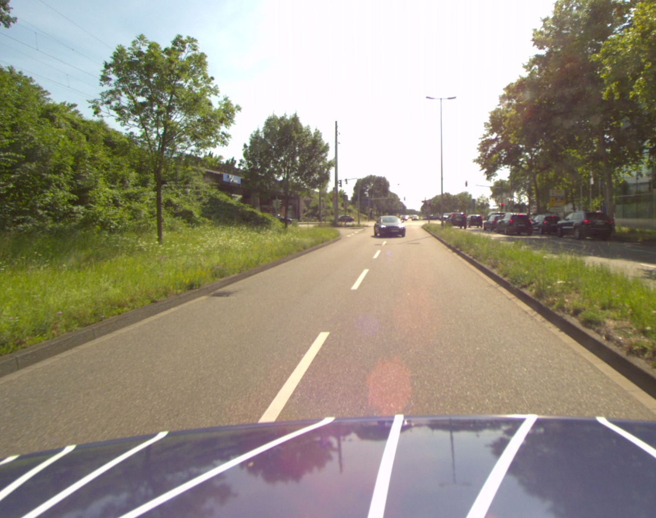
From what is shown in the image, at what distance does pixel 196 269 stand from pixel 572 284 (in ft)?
27.2

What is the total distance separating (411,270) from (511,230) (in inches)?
714

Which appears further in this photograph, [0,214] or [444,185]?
[444,185]

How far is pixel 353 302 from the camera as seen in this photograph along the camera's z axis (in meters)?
7.66

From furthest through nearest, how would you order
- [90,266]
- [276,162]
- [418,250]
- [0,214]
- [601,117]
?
1. [276,162]
2. [601,117]
3. [418,250]
4. [0,214]
5. [90,266]

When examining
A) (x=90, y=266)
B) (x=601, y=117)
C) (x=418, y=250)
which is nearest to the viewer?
(x=90, y=266)

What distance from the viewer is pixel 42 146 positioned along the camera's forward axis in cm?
1450

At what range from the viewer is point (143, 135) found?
15634 mm

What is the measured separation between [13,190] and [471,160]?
40.1 m

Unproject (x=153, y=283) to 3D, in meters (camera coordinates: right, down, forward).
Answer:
(-3.28, 0.42, 8.66)

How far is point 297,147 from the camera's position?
31.4 metres

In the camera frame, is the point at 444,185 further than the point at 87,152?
Yes

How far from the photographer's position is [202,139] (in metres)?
16.4

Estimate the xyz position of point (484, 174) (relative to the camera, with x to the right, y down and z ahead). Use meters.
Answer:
(18.48, -9.80, 42.66)

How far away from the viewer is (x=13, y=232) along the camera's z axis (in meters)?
13.0

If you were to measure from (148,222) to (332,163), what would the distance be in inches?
535

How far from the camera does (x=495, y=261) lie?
32.1 feet

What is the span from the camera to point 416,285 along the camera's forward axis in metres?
8.91

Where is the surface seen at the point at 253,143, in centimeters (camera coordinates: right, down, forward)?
(-471, -784, 2725)

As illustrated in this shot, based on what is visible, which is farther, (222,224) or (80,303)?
(222,224)

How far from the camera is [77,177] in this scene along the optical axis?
17495 mm

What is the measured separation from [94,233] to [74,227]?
2.14 ft

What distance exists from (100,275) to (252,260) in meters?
3.85
